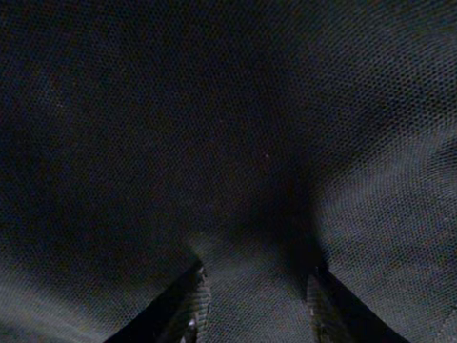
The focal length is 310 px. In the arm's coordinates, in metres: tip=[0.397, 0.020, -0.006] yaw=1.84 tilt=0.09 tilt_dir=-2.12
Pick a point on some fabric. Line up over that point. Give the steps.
Fabric: pixel (263, 138)
Where the gripper would land: (257, 278)
Error right in the image ≈ 0.001 m
Error up in the image ≈ 0.045 m
Image right, in the arm's axes = (cos(yaw), sin(yaw)) = (cos(1.84), sin(1.84)) = (-0.266, 0.964)
Image up, in the arm's axes = (-sin(yaw), cos(yaw)) = (-0.964, -0.266)
Move = error right * image right + error up * image up = 0.001 * (-0.266, 0.964) + 0.045 * (-0.964, -0.266) = (-0.044, -0.011) m
Target = tip + move = (0.397, 0.020) + (-0.044, -0.011) = (0.353, 0.009) m
Length of the move = sqrt((-0.044)^2 + (-0.011)^2) = 0.045 m
Already lined up (within 0.02 m)? 0.045 >= 0.02, so no
